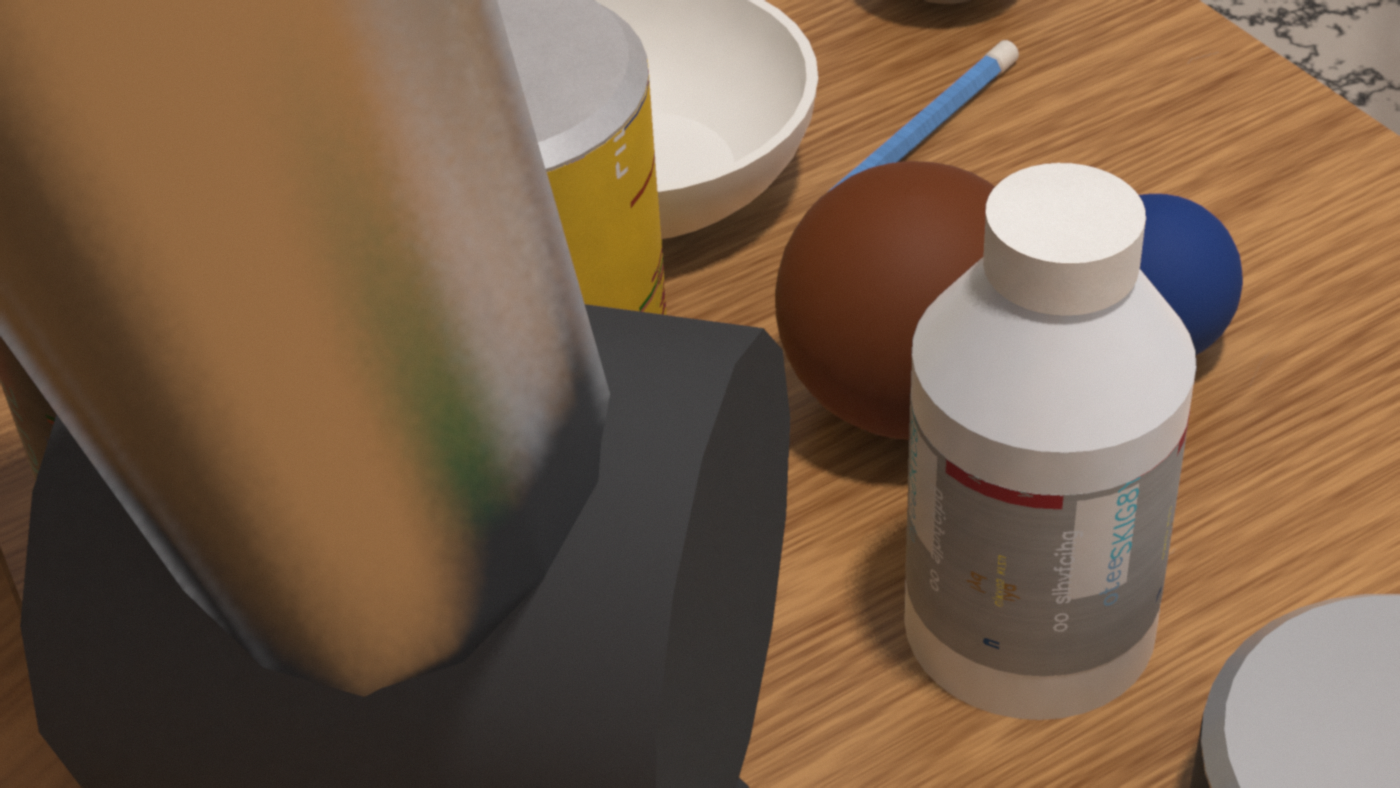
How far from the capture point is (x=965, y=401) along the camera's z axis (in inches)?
17.23

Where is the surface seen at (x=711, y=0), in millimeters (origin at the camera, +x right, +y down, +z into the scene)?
(3, -112, 639)

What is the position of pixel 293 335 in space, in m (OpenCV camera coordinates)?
(-0.042, -0.006, 0.231)

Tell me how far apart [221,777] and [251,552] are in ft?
0.22

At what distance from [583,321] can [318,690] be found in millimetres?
65

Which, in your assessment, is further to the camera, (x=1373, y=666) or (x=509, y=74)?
(x=1373, y=666)

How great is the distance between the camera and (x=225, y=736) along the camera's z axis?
318mm

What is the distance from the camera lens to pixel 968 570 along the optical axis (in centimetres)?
46.4

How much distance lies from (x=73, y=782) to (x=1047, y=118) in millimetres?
363

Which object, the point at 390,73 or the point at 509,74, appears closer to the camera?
the point at 390,73

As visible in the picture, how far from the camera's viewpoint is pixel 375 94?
0.21 m

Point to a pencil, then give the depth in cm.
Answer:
[941, 107], 63.9 cm

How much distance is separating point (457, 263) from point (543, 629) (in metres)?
0.07

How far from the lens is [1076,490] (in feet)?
1.44

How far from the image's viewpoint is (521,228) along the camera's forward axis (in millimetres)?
253

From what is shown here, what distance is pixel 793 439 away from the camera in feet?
1.82

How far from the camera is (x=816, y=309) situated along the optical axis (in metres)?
0.52

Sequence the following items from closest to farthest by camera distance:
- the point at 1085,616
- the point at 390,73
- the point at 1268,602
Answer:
1. the point at 390,73
2. the point at 1085,616
3. the point at 1268,602
